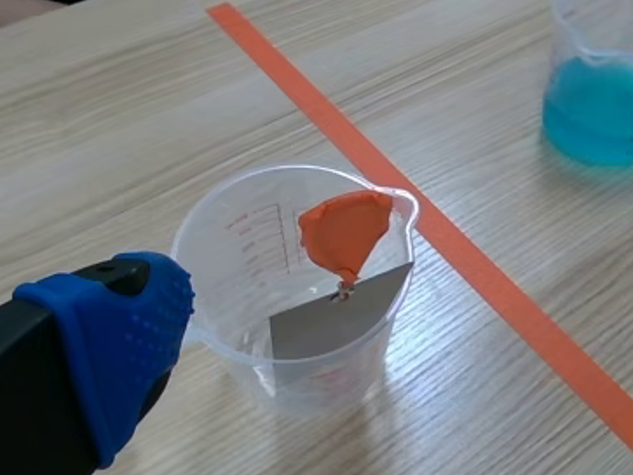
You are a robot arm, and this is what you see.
The camera is separated from point (333,142) by 43.4 centimeters.
Between point (2,320) and point (333,142), the distance is 35.9 centimeters.
Measured from the camera, point (236,259) is 31.6 centimeters away.
In camera coordinates, point (2,320) has a depth of 8.5 centimeters.
In the depth comparison of point (299,60) and point (382,330), the closer one is point (382,330).
In camera coordinates, point (454,116) has a depth of 44.3 centimeters.
From where the picture was taken, point (600,467) is about 29.2 centimeters away.
